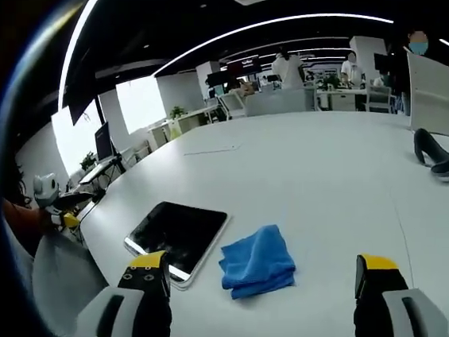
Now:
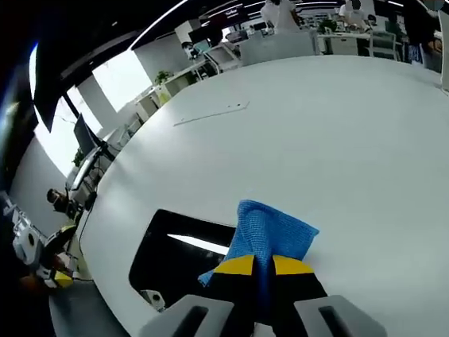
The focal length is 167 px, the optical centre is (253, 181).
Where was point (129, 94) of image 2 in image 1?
[143, 121]
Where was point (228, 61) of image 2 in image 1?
[238, 109]
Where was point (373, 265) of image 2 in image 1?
[293, 235]
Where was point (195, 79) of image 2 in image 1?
[206, 121]
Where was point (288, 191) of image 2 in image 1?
[248, 195]
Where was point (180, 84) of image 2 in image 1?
[192, 123]
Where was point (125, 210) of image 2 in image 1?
[134, 203]
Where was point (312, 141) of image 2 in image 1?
[273, 170]
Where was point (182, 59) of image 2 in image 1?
[197, 99]
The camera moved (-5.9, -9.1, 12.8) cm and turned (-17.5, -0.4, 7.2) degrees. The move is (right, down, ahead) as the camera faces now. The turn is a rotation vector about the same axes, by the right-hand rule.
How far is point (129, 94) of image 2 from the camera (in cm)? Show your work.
In image 1: (143, 121)
Lens distortion: too large to triangulate
Estimated depth ≈ 337.1 cm
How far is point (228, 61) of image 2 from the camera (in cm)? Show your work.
In image 1: (238, 109)
Lens distortion: too large to triangulate
Estimated depth ≈ 170.1 cm
